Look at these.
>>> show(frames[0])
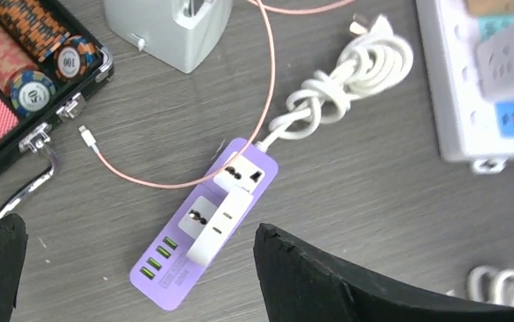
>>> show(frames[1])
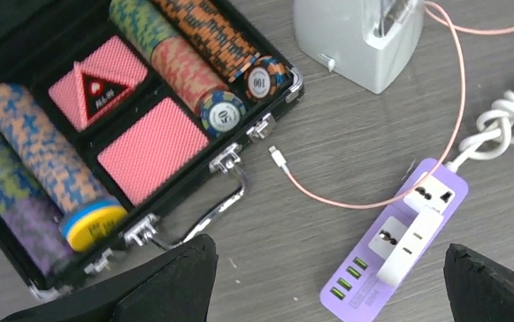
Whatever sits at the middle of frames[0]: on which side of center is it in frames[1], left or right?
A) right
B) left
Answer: A
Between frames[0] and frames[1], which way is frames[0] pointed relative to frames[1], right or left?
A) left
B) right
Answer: B
